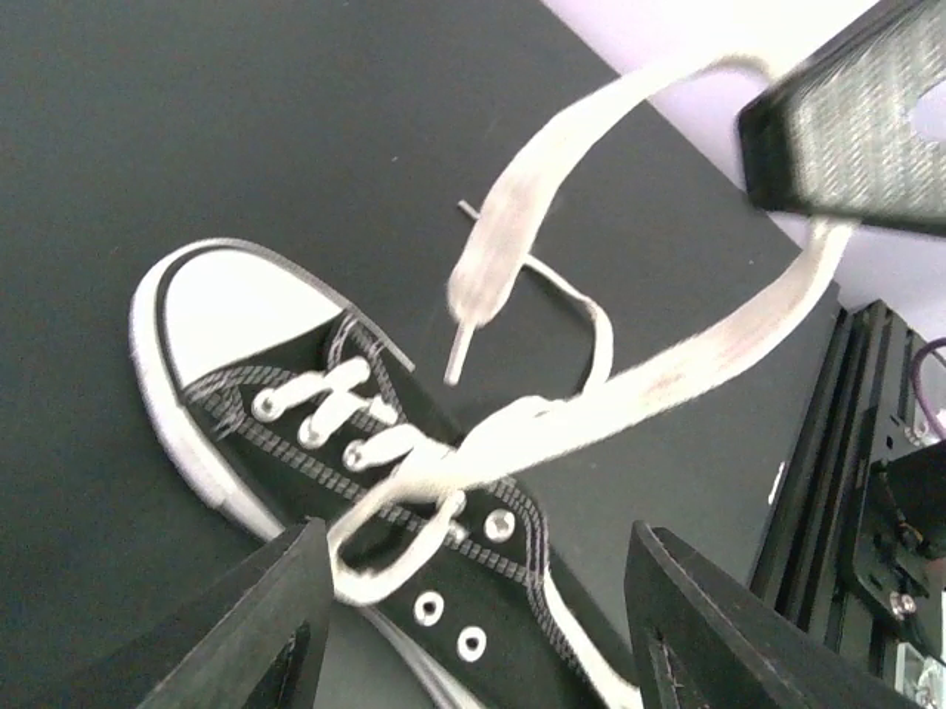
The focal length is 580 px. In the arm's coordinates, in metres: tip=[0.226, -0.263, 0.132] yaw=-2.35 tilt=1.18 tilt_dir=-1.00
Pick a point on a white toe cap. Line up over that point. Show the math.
White toe cap: at (238, 316)
Spot straight below the gripper: (296, 684)
Error right in the picture ≈ -0.050 m
Error up in the picture ≈ 0.104 m
Picture right, in the arm's axes = (cos(yaw), sin(yaw)) = (cos(-2.35), sin(-2.35)) = (-0.703, -0.711)
Picture up, in the arm's axes = (-sin(yaw), cos(yaw)) = (0.711, -0.703)
Move = error right × picture right + error up × picture up = -0.050 × (-0.703, -0.711) + 0.104 × (0.711, -0.703) = (0.109, -0.038) m
New position = tip + move = (0.226, -0.263) + (0.109, -0.038) = (0.335, -0.301) m
Distance to move = √(0.109² + (-0.038)²) = 0.115 m
Lined up already (within 0.02 m)? 0.115 ≥ 0.02, so no
